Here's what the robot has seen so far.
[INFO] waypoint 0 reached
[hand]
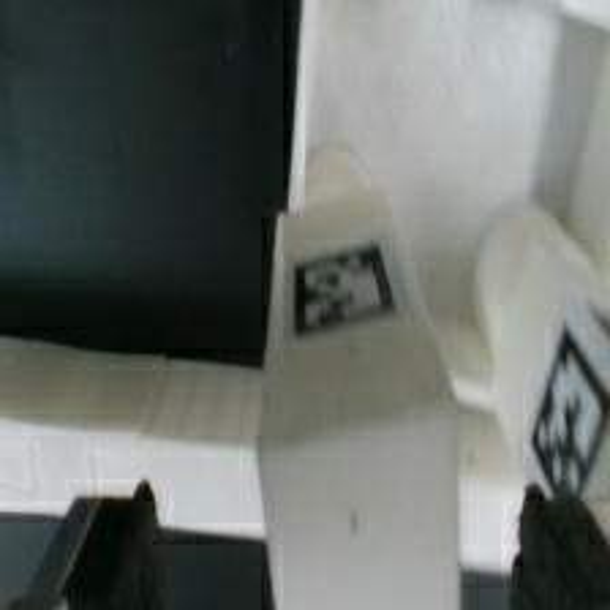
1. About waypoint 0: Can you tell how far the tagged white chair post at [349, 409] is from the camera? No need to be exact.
I'd say 0.07 m.
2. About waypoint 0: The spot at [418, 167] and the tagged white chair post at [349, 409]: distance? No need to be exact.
Close to 0.09 m.
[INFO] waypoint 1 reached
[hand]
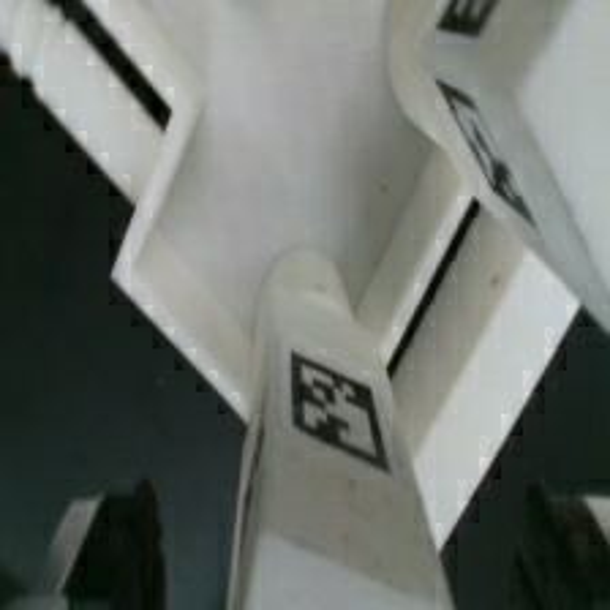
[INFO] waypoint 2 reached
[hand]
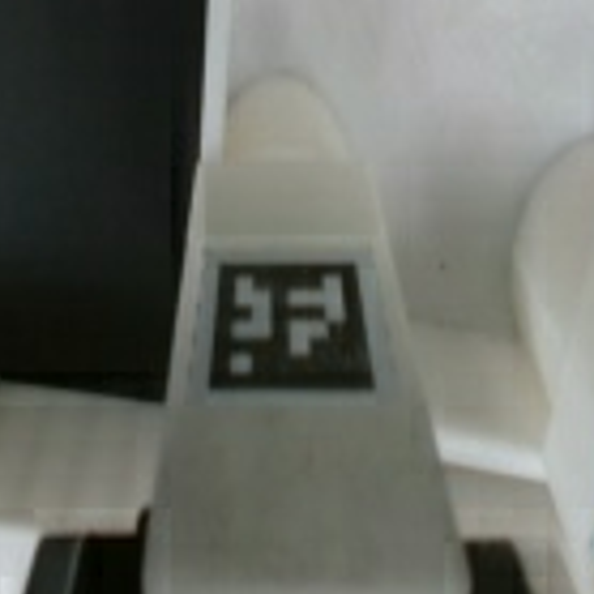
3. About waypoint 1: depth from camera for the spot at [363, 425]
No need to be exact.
The depth is 0.09 m.
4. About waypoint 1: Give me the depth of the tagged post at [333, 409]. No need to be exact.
Around 0.09 m.
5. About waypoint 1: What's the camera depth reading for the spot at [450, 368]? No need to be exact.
0.14 m.
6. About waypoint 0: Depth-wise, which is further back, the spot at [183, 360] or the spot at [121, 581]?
It would be the spot at [183, 360].
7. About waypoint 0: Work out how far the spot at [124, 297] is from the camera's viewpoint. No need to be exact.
I'd say 0.17 m.
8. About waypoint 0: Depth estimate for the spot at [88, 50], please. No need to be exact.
Roughly 0.15 m from the viewpoint.
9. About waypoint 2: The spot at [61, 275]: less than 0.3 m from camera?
yes
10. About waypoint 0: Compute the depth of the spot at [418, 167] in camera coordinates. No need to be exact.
About 0.15 m from the camera.
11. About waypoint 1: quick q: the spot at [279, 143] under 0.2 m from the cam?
yes
